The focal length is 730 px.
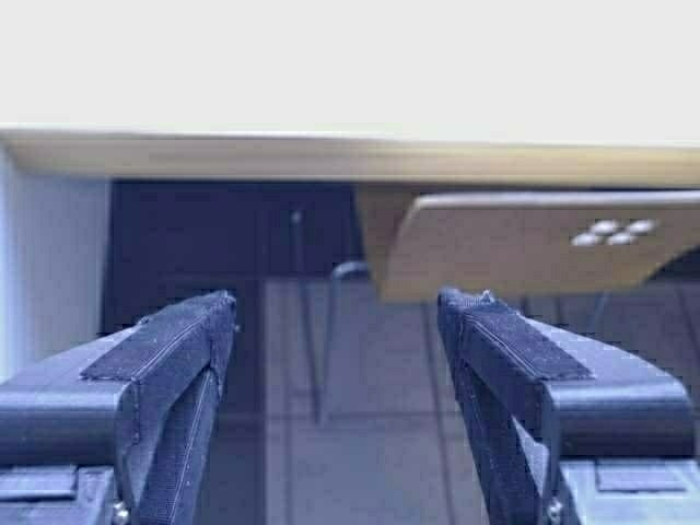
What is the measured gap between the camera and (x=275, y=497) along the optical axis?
1259mm

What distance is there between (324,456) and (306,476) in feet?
0.152

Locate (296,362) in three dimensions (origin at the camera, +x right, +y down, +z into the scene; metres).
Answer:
(-0.102, 0.150, 1.359)

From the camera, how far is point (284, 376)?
1345mm

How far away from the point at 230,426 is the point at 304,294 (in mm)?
286

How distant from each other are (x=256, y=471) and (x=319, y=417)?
148 mm

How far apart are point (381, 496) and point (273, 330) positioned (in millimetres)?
360

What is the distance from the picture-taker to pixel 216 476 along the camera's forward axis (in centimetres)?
126.3

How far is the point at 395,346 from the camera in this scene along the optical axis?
4.582 feet

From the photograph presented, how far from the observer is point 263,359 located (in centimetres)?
135.3

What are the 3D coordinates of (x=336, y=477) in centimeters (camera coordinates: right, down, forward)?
(-2.7, 34.5, 128.5)

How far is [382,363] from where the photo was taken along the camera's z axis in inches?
54.31

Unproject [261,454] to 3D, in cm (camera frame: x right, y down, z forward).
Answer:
(-15.8, 30.4, 128.5)

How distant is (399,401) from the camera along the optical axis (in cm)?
135.3

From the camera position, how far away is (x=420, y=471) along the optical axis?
1.305 meters

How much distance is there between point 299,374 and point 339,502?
9.47 inches

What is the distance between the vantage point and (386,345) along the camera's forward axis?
1395mm

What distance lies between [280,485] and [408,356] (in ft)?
1.110
